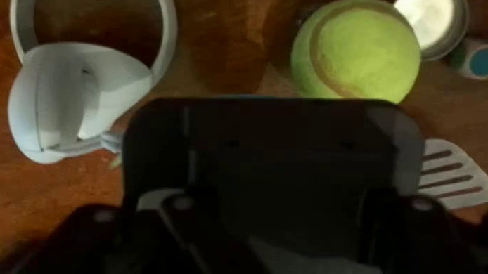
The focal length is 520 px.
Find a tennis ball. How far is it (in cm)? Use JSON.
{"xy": [356, 49], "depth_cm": 23.7}
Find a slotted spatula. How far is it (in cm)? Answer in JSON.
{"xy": [456, 180], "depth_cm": 29.4}
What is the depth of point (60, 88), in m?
0.216
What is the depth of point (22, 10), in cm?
28.9
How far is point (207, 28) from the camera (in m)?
0.305
